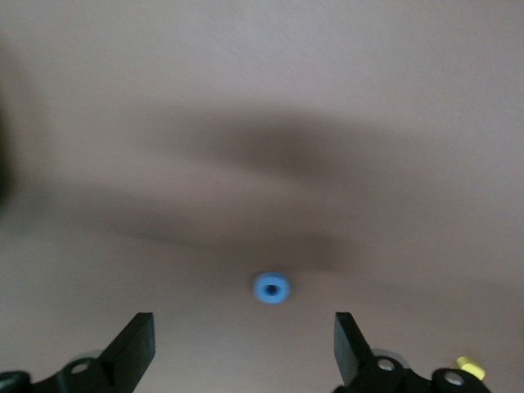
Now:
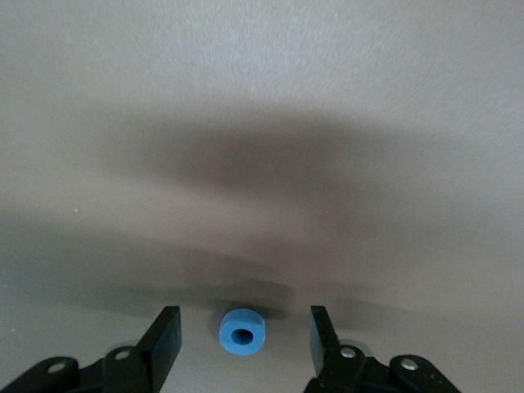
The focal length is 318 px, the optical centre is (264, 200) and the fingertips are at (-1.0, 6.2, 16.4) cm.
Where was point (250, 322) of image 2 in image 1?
[277, 280]
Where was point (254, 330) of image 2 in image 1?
[280, 285]
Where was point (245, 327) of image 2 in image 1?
[273, 283]
